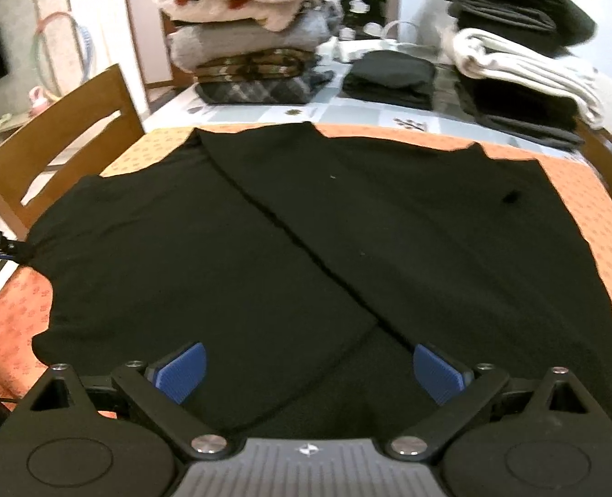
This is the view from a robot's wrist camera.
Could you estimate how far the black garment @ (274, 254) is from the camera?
30.2 cm
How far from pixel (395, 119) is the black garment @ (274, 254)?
36.5 cm
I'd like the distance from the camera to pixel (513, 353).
21.2 cm
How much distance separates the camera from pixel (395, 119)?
53.1 cm
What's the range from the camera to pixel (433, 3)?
80.0 cm
